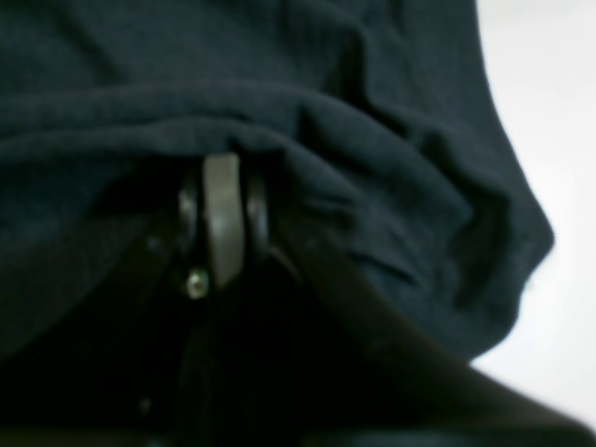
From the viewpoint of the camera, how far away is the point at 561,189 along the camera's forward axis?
0.413 ft

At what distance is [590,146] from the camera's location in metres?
0.130

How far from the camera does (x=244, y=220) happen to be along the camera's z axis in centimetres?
9.1

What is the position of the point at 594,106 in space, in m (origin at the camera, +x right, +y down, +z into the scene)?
(0.088, -0.035, 0.131)

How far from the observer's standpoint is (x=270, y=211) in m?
0.092

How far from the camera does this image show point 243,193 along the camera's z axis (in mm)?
94

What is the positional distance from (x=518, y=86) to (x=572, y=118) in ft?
0.061

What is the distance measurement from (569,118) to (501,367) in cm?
7.6

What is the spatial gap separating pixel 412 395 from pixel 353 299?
0.063ft

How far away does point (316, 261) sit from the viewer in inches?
3.02

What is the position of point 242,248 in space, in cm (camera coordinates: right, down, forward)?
(-1.3, 0.6, 9.2)

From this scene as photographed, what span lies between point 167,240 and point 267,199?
26mm

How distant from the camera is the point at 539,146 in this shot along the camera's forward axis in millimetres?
126

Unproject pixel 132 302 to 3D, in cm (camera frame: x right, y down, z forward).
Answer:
(-2.8, 1.3, 6.2)

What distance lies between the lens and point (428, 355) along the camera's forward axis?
0.059 metres

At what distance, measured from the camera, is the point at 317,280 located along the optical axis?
7.2cm
